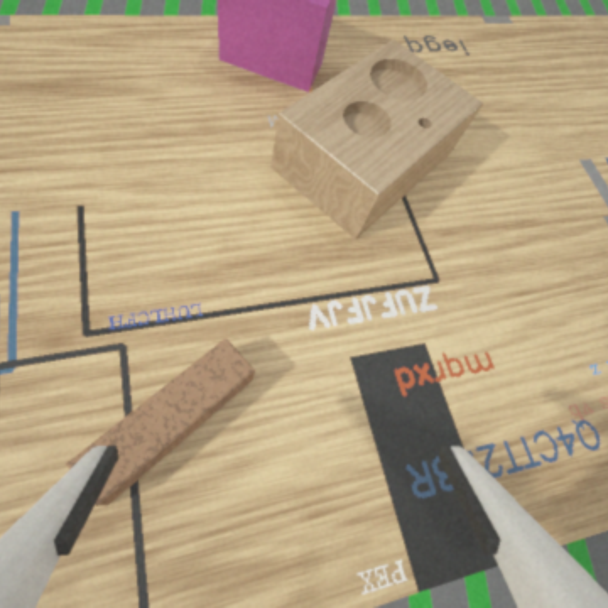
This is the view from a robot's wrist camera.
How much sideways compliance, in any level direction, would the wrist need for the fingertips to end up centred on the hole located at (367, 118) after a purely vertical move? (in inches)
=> 6.7
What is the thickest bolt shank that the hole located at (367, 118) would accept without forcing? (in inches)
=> 1.0
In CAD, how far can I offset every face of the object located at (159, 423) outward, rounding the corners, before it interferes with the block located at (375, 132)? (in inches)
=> 3.7
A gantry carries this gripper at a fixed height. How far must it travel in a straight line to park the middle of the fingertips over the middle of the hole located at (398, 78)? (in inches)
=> 8.2
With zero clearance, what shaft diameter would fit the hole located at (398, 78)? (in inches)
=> 1.3
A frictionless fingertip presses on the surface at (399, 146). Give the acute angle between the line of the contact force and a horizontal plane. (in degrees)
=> 90
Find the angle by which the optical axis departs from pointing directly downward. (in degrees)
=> 26
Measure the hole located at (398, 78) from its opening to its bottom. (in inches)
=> 0.3
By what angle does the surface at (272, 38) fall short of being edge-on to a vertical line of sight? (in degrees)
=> 0
